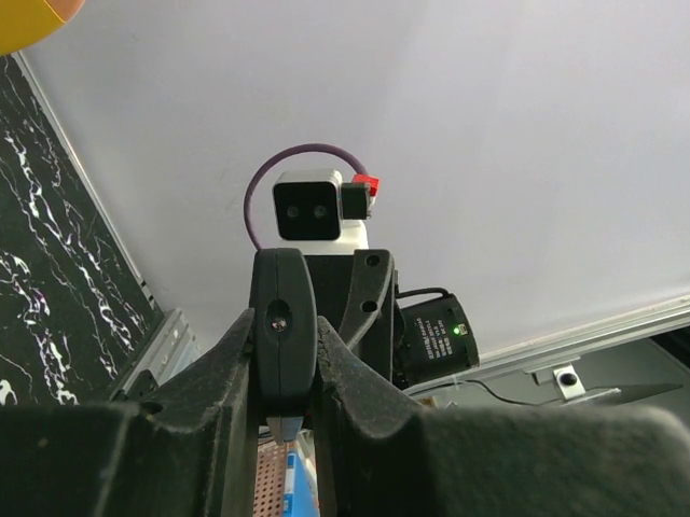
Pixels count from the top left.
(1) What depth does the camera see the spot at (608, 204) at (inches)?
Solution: 31.7
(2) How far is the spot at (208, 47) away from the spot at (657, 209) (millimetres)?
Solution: 759
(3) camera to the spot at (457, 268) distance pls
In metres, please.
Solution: 0.843
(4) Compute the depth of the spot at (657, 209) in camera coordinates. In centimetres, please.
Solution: 81.2
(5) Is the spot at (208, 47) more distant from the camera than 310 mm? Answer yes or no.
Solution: Yes
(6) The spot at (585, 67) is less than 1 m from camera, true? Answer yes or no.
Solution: Yes
